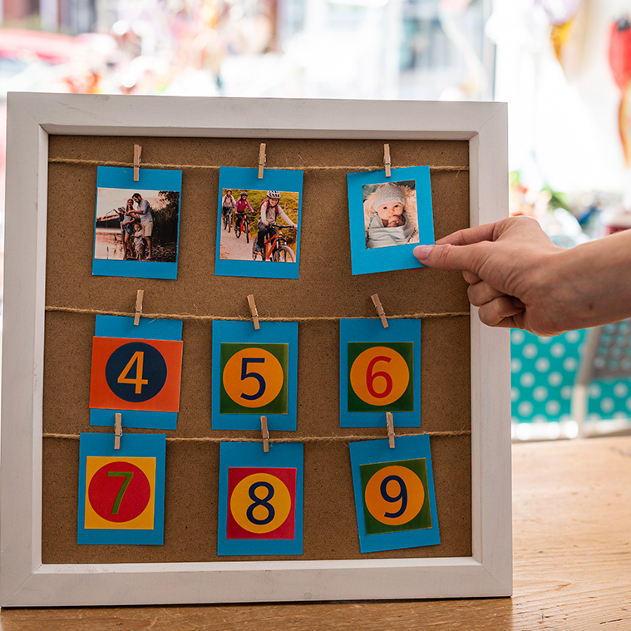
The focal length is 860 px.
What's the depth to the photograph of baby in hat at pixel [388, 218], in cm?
Around 62.8 cm.
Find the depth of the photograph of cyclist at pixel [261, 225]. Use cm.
Around 62.4 cm.
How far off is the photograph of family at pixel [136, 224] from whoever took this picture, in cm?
Around 61.7 cm.
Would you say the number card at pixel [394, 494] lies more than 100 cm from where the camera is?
No.
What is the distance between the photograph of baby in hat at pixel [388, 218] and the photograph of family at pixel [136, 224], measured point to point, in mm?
Around 182 mm.
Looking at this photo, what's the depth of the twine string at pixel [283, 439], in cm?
Around 62.5 cm.
